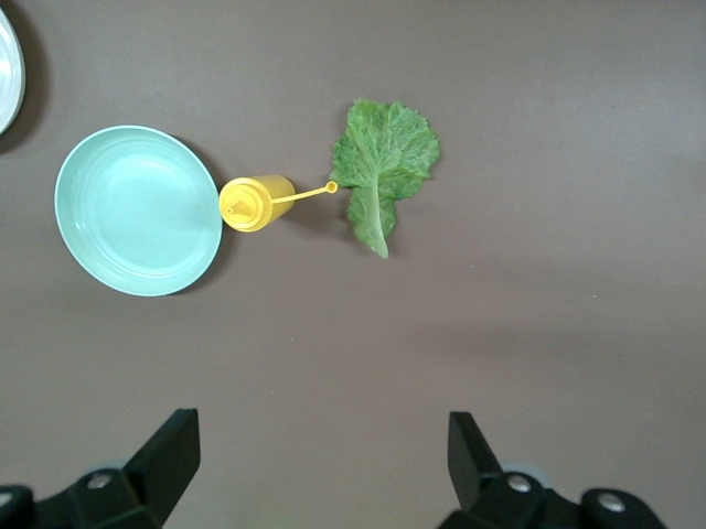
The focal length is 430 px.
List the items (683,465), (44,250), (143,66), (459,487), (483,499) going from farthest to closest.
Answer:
(683,465), (44,250), (143,66), (459,487), (483,499)

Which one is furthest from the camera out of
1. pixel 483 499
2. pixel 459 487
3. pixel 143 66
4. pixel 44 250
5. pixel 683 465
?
pixel 683 465

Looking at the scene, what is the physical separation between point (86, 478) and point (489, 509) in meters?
0.097

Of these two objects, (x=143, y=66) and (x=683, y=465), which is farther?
(x=683, y=465)

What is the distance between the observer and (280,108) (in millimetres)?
484

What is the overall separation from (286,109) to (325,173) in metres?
0.084

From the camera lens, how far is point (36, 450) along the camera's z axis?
0.606 meters

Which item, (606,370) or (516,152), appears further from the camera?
(606,370)

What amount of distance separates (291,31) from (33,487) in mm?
724

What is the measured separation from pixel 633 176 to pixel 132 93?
0.584 m

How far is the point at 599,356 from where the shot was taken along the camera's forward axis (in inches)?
21.23

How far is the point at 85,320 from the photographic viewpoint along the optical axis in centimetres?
55.5

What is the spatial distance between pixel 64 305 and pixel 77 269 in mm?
56

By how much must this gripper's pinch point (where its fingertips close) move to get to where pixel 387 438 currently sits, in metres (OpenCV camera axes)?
(0.054, 0.174, 0.414)

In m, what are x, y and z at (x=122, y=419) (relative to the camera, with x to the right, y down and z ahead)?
(-0.323, 0.213, 0.588)

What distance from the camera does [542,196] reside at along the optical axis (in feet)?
1.626

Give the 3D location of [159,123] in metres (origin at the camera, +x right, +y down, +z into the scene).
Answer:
(-0.228, -0.166, 0.493)

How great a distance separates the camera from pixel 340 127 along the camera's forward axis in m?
0.487

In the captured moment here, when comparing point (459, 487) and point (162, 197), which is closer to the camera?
point (459, 487)

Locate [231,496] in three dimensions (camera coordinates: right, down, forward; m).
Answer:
(-0.180, 0.333, 0.612)

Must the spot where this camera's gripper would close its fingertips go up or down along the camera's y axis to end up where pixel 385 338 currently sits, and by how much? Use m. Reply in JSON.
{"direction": "down", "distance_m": 0.033}

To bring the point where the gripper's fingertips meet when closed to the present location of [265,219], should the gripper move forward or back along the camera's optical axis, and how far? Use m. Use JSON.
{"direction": "forward", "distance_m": 0.210}

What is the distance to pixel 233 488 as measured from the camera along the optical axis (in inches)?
23.95

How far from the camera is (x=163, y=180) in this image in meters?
0.502

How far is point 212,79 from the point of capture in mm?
479

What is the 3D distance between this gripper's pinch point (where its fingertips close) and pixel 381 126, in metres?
0.378

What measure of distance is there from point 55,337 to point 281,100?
17.00 inches
